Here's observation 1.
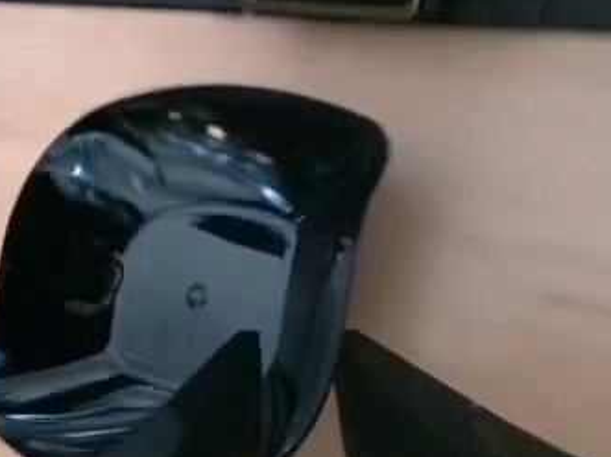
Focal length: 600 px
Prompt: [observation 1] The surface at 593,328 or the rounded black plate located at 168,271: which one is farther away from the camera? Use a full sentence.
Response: Of the surface at 593,328 and the rounded black plate located at 168,271, the one with the larger depth is the rounded black plate located at 168,271.

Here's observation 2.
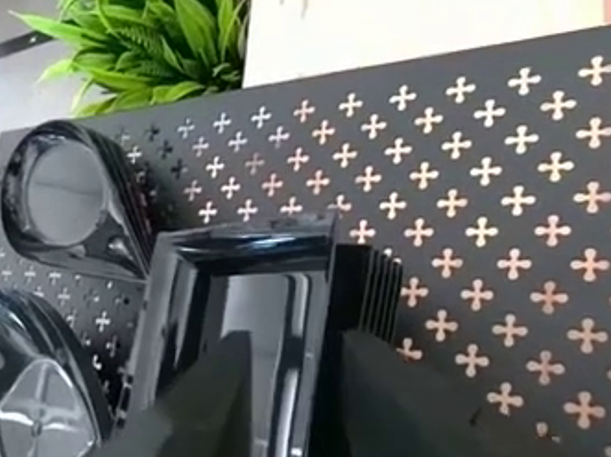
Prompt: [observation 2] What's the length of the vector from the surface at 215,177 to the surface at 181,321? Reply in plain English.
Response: Straight-line distance, the surface at 215,177 to the surface at 181,321: 0.070 m.

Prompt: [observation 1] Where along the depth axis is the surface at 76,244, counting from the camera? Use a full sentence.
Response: The surface at 76,244 lies at roughly 0.137 m from the camera.

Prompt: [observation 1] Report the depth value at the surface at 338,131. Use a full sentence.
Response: Measured from the camera, the surface at 338,131 is 0.120 m away.

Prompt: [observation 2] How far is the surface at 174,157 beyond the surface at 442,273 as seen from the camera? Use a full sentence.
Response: The depth gap between the surface at 442,273 and the farther surface at 174,157 is 0.052 m.

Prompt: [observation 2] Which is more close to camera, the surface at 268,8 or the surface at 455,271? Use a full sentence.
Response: Of the surface at 268,8 and the surface at 455,271, the lower depth value goes to the surface at 455,271.

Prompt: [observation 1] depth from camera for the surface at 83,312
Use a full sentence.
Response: From where the picture was taken, the surface at 83,312 is about 0.136 m away.

